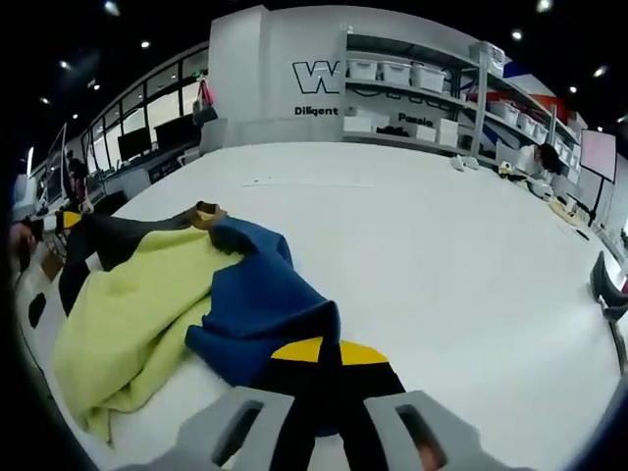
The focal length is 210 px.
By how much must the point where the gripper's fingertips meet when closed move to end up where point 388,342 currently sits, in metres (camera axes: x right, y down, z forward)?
(0.039, 0.023, 0.022)

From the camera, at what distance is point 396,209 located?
0.337m

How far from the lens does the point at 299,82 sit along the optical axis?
195.8cm

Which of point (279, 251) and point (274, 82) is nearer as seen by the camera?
point (279, 251)

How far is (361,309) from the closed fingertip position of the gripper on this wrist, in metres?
0.054

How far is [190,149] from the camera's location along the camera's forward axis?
1.855m

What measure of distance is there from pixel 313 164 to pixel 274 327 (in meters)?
0.526

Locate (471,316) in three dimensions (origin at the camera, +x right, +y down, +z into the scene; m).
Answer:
(0.145, 0.071, 0.161)

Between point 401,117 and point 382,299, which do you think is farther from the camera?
point 401,117

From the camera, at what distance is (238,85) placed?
174.9cm

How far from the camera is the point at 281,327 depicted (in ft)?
0.394

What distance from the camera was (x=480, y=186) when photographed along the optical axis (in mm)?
516

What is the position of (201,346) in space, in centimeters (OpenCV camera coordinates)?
(-8.5, 6.9, 11.1)

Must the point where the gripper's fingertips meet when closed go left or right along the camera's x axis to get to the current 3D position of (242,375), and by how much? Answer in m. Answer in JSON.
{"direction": "left", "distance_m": 0.062}

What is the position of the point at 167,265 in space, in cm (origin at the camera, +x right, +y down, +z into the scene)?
(-20.6, 2.6, 21.0)

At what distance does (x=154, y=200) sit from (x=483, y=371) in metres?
0.696

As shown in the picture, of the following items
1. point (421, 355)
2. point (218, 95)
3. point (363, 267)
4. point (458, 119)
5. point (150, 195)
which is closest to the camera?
point (421, 355)

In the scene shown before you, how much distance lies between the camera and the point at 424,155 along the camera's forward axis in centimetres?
81.3

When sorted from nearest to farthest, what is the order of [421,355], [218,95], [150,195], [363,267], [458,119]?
1. [421,355]
2. [363,267]
3. [150,195]
4. [218,95]
5. [458,119]

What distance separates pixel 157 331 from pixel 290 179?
1.333 feet

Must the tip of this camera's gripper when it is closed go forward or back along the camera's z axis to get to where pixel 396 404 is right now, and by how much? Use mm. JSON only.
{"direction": "back", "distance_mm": 79}

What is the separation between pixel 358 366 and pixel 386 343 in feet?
0.273

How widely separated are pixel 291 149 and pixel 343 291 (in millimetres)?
728

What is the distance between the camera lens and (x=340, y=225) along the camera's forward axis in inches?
11.44

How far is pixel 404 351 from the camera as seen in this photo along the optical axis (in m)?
0.141

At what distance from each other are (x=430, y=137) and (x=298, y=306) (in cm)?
237.9
